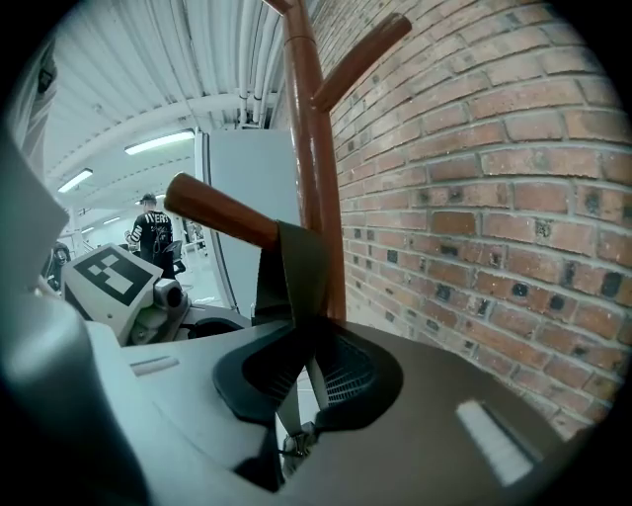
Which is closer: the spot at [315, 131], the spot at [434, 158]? the spot at [315, 131]
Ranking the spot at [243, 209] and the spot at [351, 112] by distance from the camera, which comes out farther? the spot at [351, 112]
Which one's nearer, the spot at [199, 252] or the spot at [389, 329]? the spot at [389, 329]
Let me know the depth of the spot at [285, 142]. 593 millimetres
